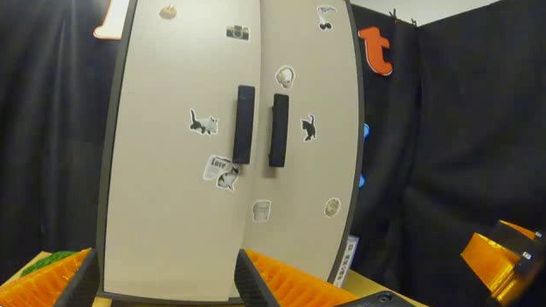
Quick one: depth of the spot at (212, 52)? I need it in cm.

42 centimeters

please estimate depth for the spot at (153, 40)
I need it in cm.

39 centimeters

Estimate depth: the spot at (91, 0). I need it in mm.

782 millimeters

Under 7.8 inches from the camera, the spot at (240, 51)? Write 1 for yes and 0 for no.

0

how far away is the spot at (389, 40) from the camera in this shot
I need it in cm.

107 centimeters

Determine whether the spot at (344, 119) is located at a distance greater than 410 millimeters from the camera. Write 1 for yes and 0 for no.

1

